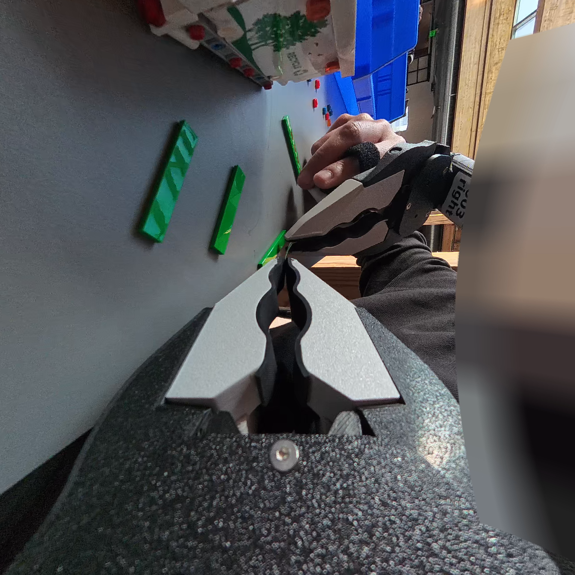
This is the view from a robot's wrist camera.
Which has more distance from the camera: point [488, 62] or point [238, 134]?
point [488, 62]

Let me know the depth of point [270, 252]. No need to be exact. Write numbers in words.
six inches

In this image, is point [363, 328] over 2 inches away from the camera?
yes

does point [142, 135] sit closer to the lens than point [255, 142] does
yes

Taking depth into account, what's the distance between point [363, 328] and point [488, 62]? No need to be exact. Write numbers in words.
two hundred eighty-six inches

